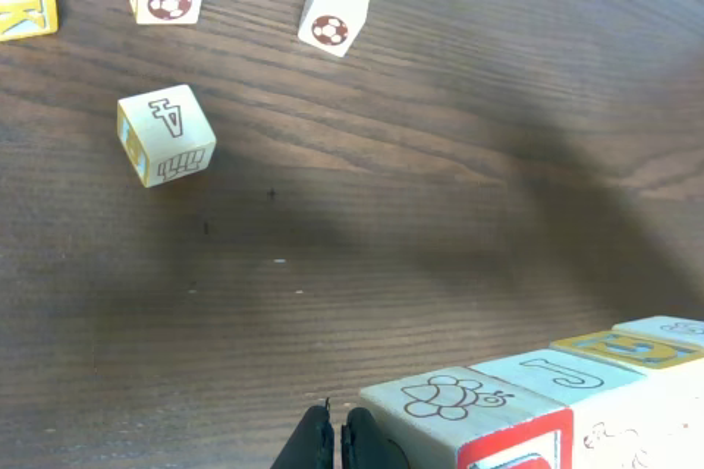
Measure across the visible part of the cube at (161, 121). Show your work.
Real size ≈ 3.6 cm
Endpoints: (152, 92), (179, 176)
Size in pixels = √((179 - 152)² + (176 - 92)²) = 88 px
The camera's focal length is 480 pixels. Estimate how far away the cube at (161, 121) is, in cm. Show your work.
Distance from the camera = focal length × real size / size in pixels = 480 × 3.6 / 88 = 19.6 cm
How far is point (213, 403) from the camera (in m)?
0.201
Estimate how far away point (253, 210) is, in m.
0.233
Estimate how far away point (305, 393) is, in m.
0.219
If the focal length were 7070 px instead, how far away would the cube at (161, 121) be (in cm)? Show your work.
Distance from the camera = focal length × real size / size in pixels = 7070 × 3.6 / 88 = 289.2 cm
